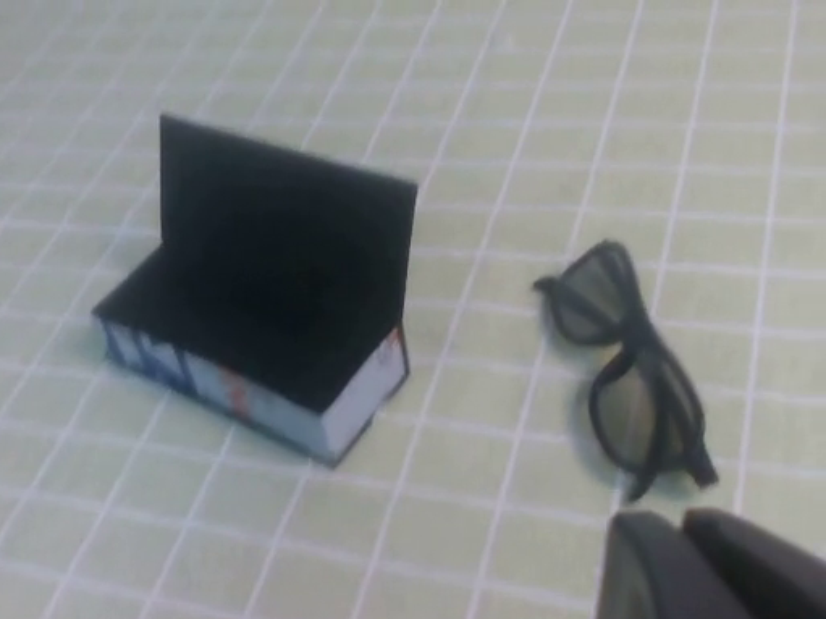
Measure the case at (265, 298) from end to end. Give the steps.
Actual size ≈ 13.9 cm
Edge pixels: (225, 415), (315, 157)
Apparent size = sqrt((315 - 225)^2 + (415 - 157)^2) = 273 px
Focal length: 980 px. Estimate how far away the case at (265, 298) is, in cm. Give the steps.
Depth = focal length * actual size / apparent size = 980 * 13.9 / 273 = 49.9 cm
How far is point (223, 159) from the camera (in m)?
0.51
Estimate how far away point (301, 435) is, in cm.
47.9
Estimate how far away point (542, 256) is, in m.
0.53
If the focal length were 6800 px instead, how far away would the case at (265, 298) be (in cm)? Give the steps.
Depth = focal length * actual size / apparent size = 6800 * 13.9 / 273 = 346.2 cm
